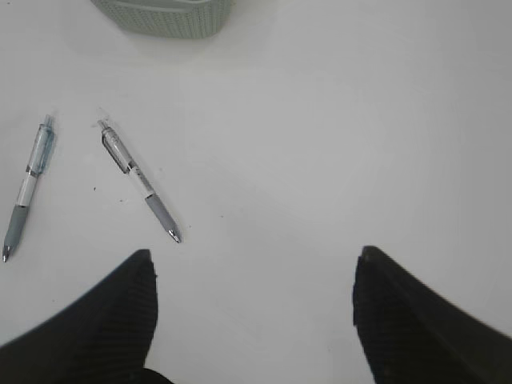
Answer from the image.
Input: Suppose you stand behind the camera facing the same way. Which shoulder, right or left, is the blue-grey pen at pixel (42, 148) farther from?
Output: right
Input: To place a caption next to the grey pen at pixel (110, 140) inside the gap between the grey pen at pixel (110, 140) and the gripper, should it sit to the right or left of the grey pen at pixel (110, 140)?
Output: right
